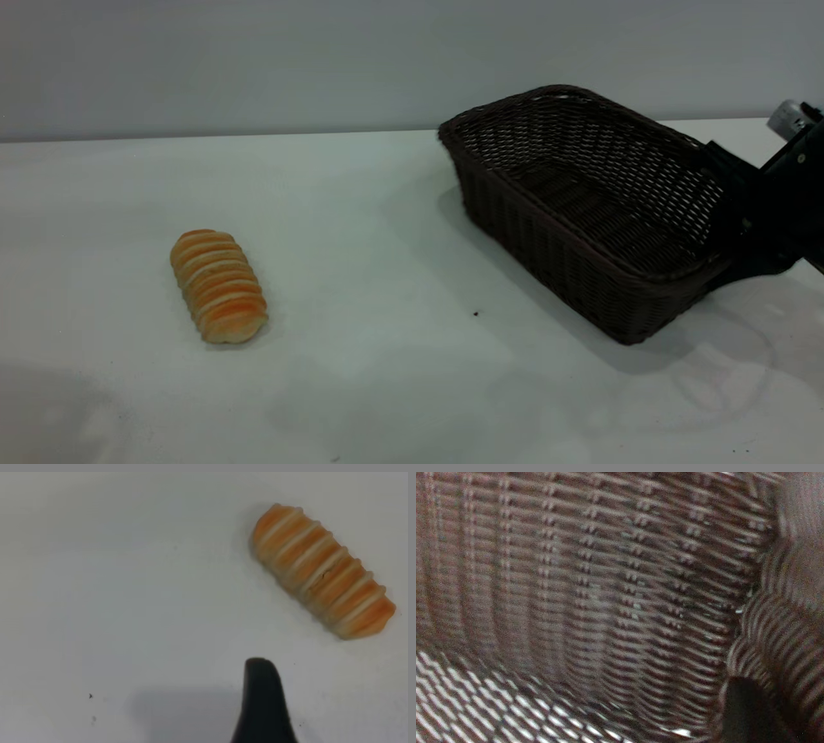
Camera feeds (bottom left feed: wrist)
> Tell me the distance from the camera to the bread @ (321, 581). Round it. Write numbers in words.
forty-two centimetres
> Give the true size of the bread @ (321, 581) along its longest axis. Round it. Write numbers in words.
fifteen centimetres
> Teleop here, how wide is the bread @ (321, 581) so I can set the jaws? Round it. Write numbers in words.
six centimetres
